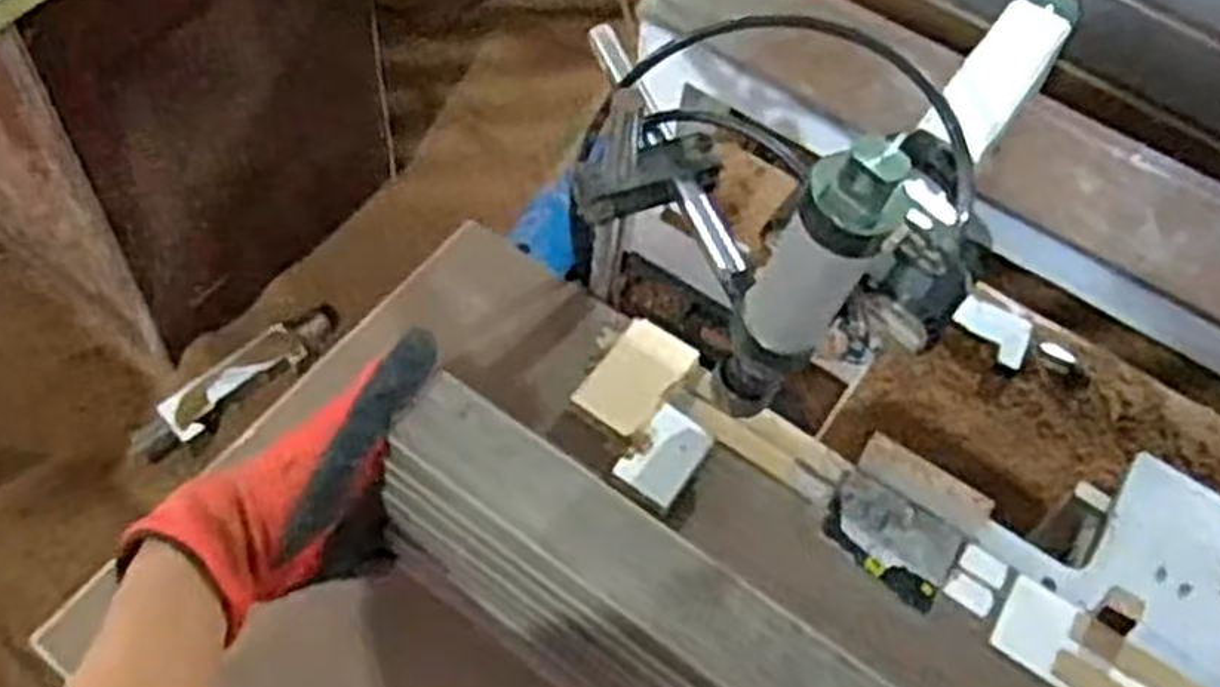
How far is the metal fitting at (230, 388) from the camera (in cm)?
156.8
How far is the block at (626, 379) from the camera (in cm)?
73.7
